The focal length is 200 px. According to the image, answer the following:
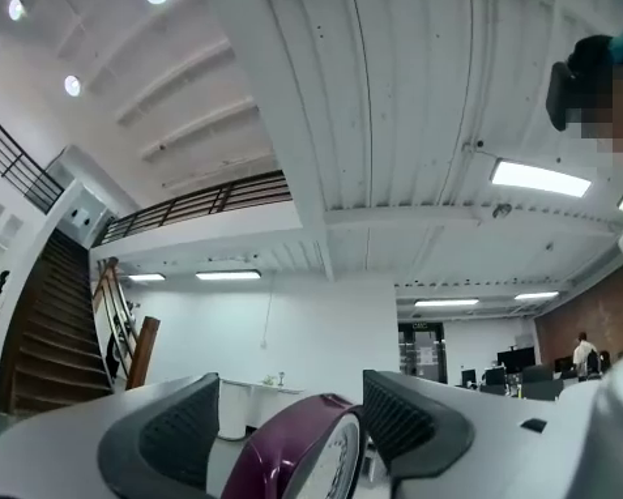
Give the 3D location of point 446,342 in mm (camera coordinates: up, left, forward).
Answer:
(-2302, -3562, 4302)

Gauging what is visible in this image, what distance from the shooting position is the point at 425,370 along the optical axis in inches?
164.49

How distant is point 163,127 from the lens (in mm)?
4451

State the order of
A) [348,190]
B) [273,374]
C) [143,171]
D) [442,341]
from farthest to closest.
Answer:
1. [143,171]
2. [442,341]
3. [273,374]
4. [348,190]

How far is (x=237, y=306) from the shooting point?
3.123 m

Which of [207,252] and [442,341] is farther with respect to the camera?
[442,341]

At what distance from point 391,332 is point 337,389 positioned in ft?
3.538

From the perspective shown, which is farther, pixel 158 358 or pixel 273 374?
pixel 158 358

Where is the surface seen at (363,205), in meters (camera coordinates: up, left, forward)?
(0.470, -0.555, 2.094)

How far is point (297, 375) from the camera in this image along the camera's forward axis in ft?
7.773

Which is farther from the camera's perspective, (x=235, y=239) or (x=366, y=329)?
(x=366, y=329)

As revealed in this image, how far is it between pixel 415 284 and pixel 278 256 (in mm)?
2551

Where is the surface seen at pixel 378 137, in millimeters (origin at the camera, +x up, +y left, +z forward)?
(891, -531, 1472)

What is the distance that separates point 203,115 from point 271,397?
6.424m

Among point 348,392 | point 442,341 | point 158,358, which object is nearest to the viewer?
point 348,392

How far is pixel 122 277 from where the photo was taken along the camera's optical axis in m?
3.367

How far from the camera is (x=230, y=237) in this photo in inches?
89.00

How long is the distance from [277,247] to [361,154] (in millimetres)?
1689

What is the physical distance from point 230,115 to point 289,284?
14.922 feet

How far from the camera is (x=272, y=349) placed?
2631 millimetres

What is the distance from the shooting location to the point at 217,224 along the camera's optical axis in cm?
242.3

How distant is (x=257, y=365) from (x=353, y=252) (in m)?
2.166

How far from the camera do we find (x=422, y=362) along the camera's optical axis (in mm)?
4305
